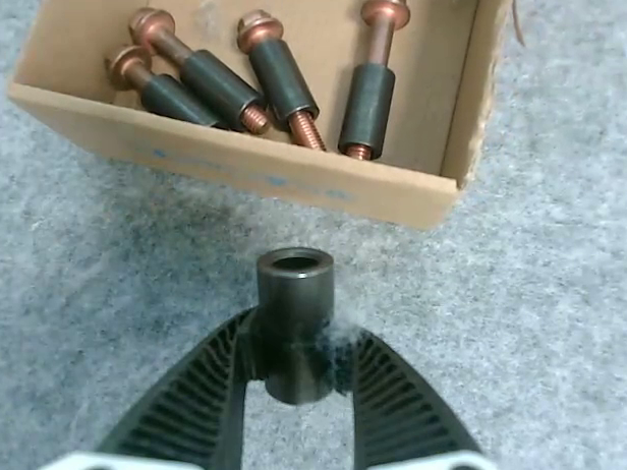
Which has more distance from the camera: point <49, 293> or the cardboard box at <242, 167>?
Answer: Point <49, 293>.
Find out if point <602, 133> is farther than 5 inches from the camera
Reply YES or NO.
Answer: YES.
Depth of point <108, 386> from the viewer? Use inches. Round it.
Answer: About 7 inches.
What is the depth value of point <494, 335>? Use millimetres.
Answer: About 171 millimetres.
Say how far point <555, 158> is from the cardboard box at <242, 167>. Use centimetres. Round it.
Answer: About 12 centimetres.
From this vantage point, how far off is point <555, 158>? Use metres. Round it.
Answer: About 0.18 metres.
